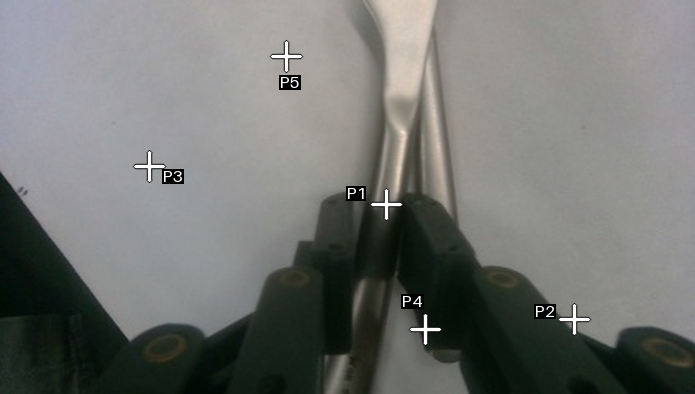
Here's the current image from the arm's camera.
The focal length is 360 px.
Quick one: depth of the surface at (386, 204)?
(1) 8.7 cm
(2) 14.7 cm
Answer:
1
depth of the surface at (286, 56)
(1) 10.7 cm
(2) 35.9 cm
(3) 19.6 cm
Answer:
1
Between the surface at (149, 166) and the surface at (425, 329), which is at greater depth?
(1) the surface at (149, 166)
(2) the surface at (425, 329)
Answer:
1
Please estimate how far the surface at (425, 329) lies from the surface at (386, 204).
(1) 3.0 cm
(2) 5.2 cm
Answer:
1
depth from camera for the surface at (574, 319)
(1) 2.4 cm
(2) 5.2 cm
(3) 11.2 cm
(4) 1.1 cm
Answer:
3
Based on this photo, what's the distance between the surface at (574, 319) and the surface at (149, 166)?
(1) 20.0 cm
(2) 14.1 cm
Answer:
2
